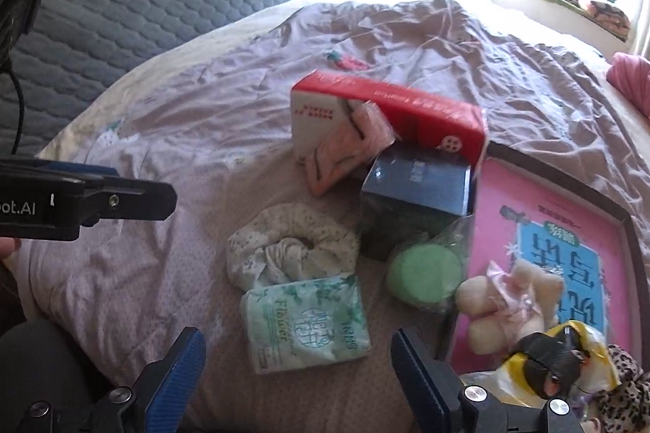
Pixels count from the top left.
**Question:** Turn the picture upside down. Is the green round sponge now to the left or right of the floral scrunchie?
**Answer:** left

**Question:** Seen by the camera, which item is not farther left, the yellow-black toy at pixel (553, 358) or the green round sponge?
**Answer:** the yellow-black toy

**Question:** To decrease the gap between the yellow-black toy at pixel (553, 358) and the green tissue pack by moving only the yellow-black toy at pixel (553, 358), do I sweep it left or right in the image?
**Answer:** left

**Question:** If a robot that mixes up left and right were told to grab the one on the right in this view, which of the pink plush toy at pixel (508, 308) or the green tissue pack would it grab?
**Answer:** the green tissue pack

